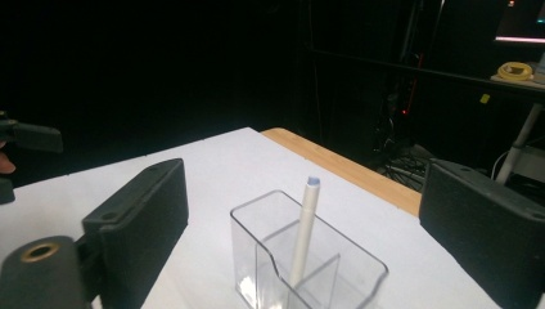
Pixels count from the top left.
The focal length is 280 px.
Query: In the actual world, the holder seen at (309, 264) is how far from the spot at pixel (217, 265) in cm? If something is missing from the image, reply "None".
Result: They're about 12.2 cm apart.
Query: Tell me how far into the scene the pen sits, measured from the camera. (in cm)
If something is missing from the image, reply "None".
Result: Close to 25.2 cm.
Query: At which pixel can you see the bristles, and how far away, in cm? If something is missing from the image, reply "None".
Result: None
Query: Estimate how far from the lens the spot at pixel (185, 108) is. (in cm)
Result: About 93.0 cm.
